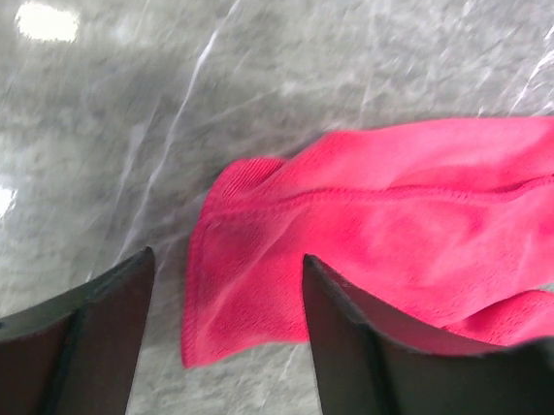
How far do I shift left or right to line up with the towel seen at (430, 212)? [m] Should be 0.105 m right.
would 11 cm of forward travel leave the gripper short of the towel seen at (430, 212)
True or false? False.
